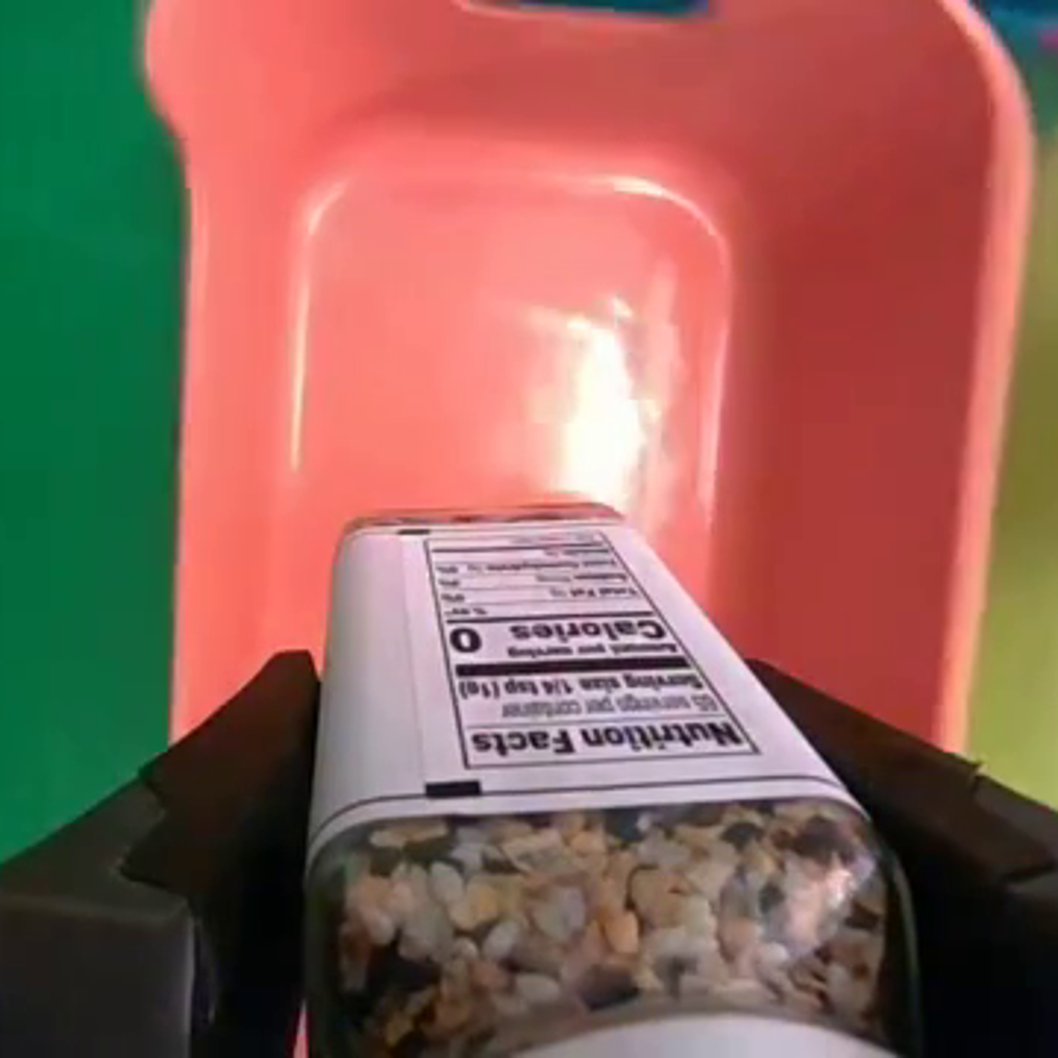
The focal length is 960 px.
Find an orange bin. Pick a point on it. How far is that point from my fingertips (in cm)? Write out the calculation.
Where the fingertips would meet: pixel (532, 696), depth ≈ 10.9 cm
Orange bin: pixel (606, 248), depth ≈ 23.0 cm
Forward = object depth - fingertip depth = 23.0 - 10.9 = 12.1 cm
Right of the fingertips ≈ 3.0 cm
Down from the fingertips ≈ -8.7 cm
Straight-line distance = sqrt(forward^2 + right^2 + down^2) = sqrt(12.1^2 + 3.0^2 + (-8.7)^2) = 15.2 cm
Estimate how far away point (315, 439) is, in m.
0.23
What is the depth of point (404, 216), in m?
0.23
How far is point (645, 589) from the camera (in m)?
0.10
